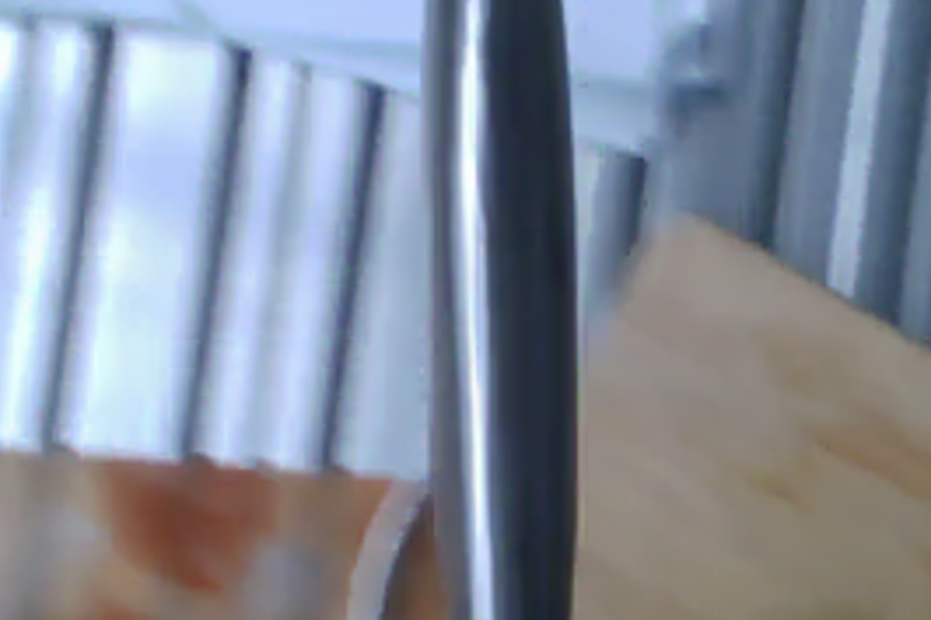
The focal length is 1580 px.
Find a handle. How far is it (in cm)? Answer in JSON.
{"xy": [498, 78], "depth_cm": 15.2}
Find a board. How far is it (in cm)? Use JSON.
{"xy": [831, 502], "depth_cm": 44.4}
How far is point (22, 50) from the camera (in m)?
0.462
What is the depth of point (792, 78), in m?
0.467
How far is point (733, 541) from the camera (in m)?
0.443
